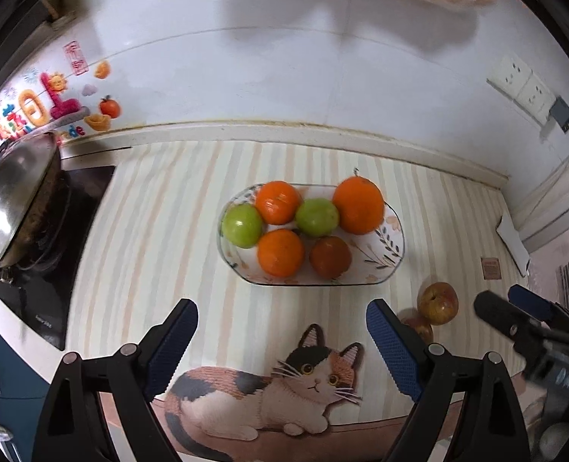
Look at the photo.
nearer of pixel [355, 306] and pixel [331, 130]: Pixel [355, 306].
nearer of pixel [174, 397] and pixel [165, 206]: Pixel [174, 397].
nearer of pixel [227, 391] and pixel [383, 335]: Pixel [383, 335].
range to pixel [343, 138]: 0.414 metres.
measured distance pixel [331, 130] to pixel [343, 138]: 0.030 metres.
3D distance between pixel [165, 206] and pixel [383, 335]: 0.387 metres.
pixel [174, 397] / pixel [355, 306] distance: 0.296 metres.
